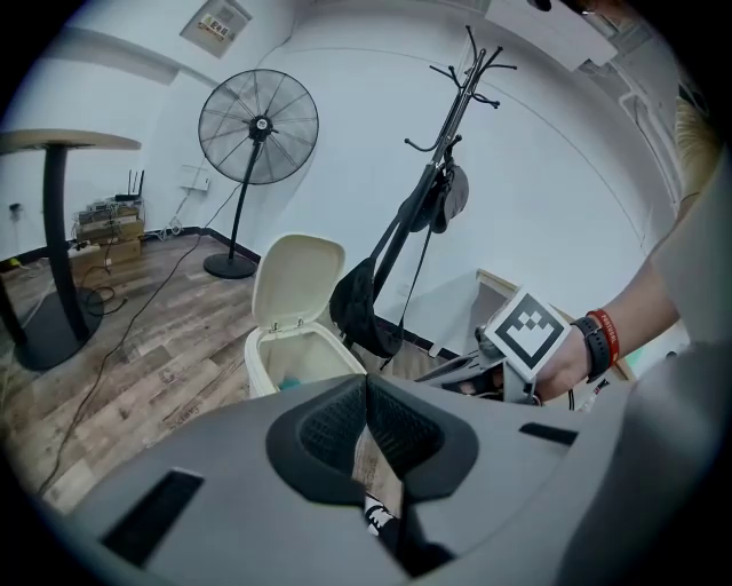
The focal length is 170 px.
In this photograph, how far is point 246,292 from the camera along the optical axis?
1.114 meters

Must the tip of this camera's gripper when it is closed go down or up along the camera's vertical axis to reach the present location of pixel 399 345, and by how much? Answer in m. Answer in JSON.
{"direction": "down", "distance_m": 0.168}

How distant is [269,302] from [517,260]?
1.611 m

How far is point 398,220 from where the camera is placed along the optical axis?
68.2 centimetres

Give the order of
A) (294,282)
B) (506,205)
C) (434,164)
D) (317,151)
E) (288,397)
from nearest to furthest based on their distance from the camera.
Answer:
(288,397) < (294,282) < (434,164) < (506,205) < (317,151)

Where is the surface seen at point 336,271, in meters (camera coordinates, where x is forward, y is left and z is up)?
(0.413, 0.070, 0.043)

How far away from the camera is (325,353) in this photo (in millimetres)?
457

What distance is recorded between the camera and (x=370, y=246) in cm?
130.2

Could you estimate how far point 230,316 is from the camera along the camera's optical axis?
863 millimetres

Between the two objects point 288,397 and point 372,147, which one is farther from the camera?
point 372,147

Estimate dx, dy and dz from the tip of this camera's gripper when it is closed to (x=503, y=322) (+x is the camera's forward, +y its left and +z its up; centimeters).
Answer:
(3.2, -12.5, 2.2)

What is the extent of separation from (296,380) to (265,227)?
1.426 m

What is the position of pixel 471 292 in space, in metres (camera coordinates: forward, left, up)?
(1.248, -0.831, -0.022)

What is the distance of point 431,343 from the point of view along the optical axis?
1.429 meters

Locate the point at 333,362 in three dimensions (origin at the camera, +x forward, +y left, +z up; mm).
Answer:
(443, 87, -195)

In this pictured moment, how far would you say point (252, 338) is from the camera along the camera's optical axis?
0.343 meters

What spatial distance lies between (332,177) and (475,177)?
1.073 m

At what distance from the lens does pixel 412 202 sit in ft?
2.034

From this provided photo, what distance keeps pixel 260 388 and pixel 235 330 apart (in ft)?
2.456

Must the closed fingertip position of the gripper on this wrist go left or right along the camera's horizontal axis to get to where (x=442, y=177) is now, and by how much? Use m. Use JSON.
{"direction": "right", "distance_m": 0.306}

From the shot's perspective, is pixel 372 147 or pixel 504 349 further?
pixel 372 147

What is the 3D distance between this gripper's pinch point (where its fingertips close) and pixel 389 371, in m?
1.089

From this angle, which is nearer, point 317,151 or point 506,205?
point 506,205

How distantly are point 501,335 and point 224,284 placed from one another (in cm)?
149.9

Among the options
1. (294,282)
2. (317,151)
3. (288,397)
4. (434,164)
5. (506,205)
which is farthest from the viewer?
(317,151)

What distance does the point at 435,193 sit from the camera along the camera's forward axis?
0.635 meters

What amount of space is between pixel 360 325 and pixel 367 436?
542mm
